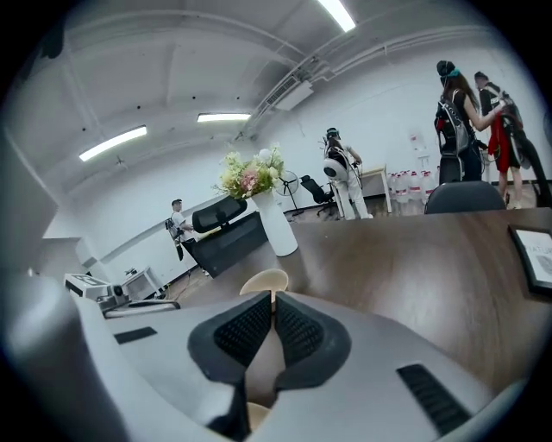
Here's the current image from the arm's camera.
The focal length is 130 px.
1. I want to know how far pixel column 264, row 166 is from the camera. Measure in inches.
Its depth is about 14.3 in.
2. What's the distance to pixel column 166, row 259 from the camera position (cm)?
I'd estimate 251.4 cm.
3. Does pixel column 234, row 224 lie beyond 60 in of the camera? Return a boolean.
false
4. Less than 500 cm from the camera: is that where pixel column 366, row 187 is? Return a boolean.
true
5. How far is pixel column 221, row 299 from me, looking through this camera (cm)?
Pixel column 221, row 299 sits about 35.0 cm away.
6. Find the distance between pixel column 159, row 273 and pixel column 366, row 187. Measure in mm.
The distance is about 5161 mm.
